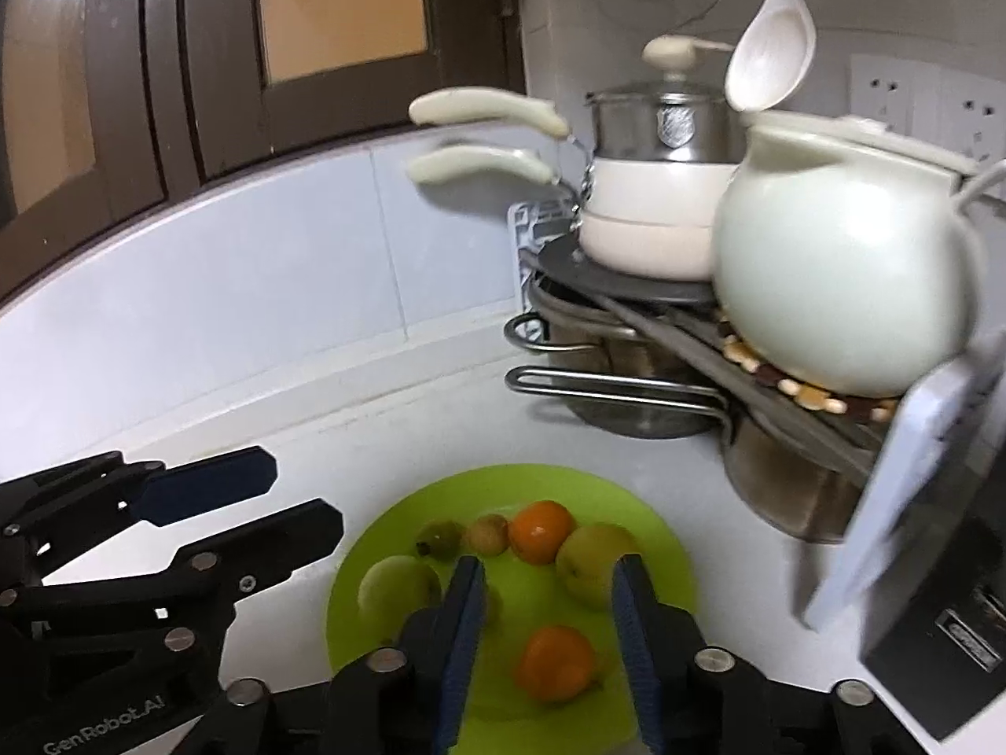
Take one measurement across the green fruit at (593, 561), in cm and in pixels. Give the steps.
Physical size: about 4.6 cm
Edges: (574, 598), (613, 524)
Size in pixels = sqrt((613 - 574)^2 + (598 - 524)^2) = 84 px
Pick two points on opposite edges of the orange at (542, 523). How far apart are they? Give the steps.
Physical size: about 4.1 cm
Edges: (520, 559), (556, 502)
Size in pixels = sqrt((556 - 520)^2 + (559 - 502)^2) = 67 px
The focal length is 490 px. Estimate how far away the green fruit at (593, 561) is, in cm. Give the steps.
Depth = focal length * physical size / size in pixels = 490 * 4.6 / 84 = 26.8 cm
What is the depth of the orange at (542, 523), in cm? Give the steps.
Depth = focal length * physical size / size in pixels = 490 * 4.1 / 67 = 30.0 cm
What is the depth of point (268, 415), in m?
0.439
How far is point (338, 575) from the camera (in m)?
0.283
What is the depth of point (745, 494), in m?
0.329
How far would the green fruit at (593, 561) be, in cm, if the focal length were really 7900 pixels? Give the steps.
Depth = focal length * physical size / size in pixels = 7900 * 4.6 / 84 = 432.6 cm
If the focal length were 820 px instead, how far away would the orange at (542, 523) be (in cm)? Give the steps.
Depth = focal length * physical size / size in pixels = 820 * 4.1 / 67 = 50.2 cm
